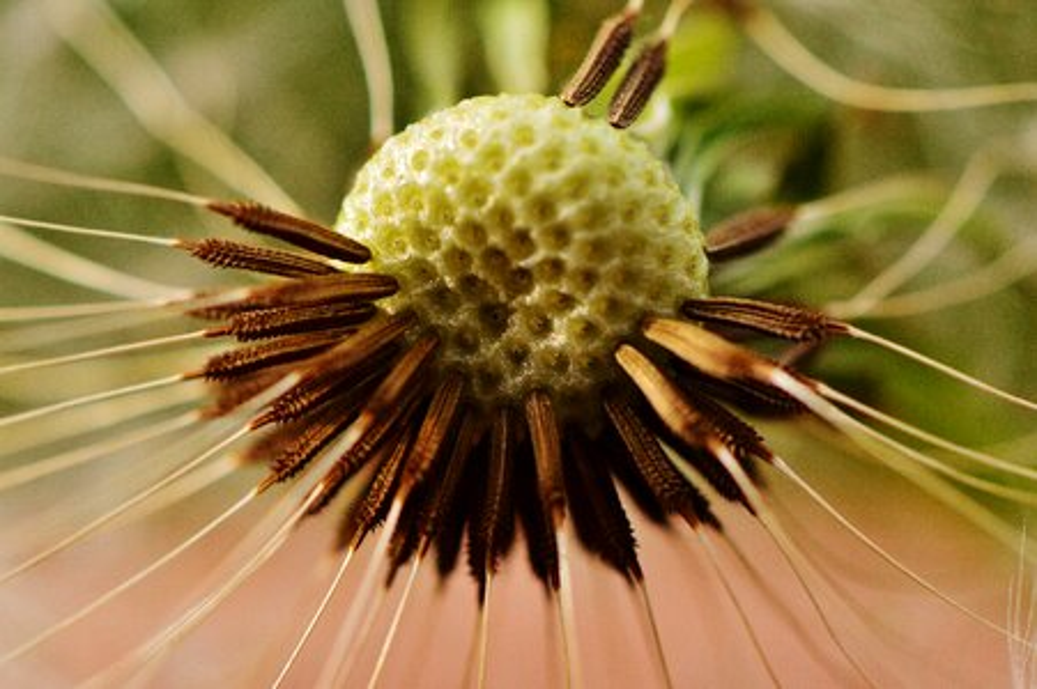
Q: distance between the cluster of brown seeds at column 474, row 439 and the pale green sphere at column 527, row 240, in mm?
5 mm
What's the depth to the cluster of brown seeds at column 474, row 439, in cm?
5.0 cm
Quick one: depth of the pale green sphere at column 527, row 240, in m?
0.048 m
